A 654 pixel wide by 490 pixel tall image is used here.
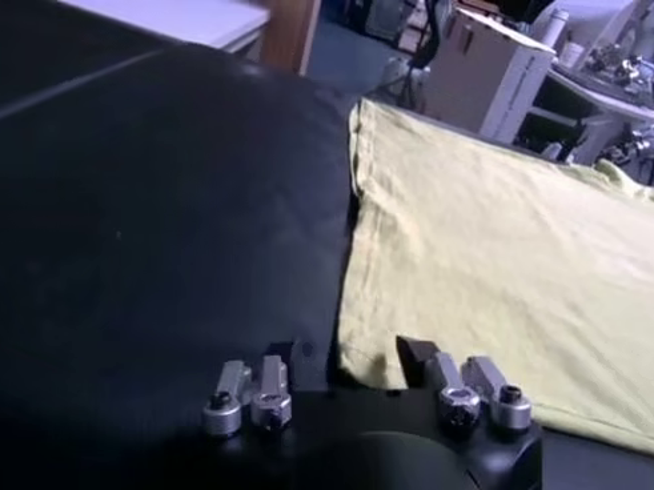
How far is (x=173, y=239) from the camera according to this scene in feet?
0.923

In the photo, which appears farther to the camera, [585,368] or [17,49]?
[17,49]

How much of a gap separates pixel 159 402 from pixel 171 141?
0.256 metres

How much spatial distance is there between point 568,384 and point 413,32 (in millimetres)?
5941

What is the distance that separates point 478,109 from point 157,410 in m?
1.325

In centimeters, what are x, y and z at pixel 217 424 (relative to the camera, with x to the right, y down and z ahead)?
(-3.8, 6.2, 15.1)

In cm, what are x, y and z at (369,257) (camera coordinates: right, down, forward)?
(3.1, 0.9, 31.9)

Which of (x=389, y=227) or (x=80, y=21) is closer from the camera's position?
(x=389, y=227)

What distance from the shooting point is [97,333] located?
0.213m

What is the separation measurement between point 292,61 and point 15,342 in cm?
105.2

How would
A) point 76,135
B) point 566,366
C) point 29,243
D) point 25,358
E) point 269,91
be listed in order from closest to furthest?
point 25,358 → point 29,243 → point 566,366 → point 76,135 → point 269,91

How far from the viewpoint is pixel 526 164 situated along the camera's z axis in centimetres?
59.7

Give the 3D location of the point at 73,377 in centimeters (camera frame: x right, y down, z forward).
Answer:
(-11.1, 5.8, 19.2)

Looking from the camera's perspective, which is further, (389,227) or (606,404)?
(389,227)

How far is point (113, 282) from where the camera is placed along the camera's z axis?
0.240m

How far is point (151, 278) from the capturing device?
0.817 feet

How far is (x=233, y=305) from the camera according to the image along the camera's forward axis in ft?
0.819

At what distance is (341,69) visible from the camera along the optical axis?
4.006 metres

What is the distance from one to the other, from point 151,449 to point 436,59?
1.868 metres

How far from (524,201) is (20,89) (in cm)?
50.8

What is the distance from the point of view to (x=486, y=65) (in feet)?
4.250

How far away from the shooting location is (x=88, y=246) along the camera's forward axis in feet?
0.840

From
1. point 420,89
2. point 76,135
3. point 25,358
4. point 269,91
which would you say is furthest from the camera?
point 420,89
